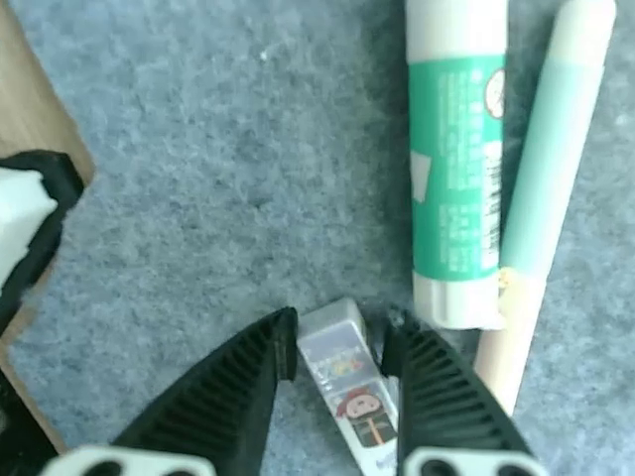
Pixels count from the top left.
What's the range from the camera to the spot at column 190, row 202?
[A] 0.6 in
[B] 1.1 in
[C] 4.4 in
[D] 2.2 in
[C]
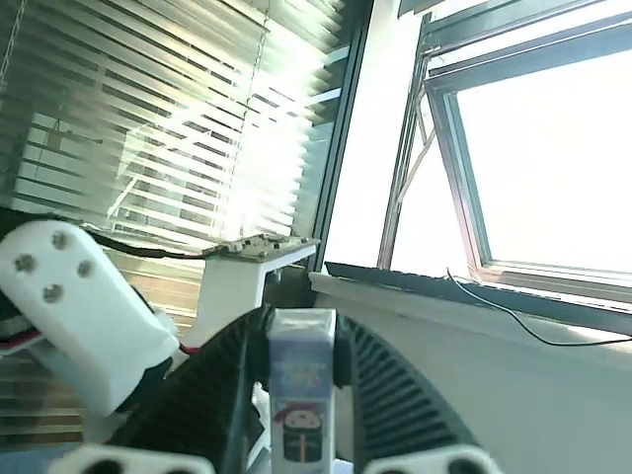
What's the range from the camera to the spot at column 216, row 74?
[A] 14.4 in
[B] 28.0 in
[B]
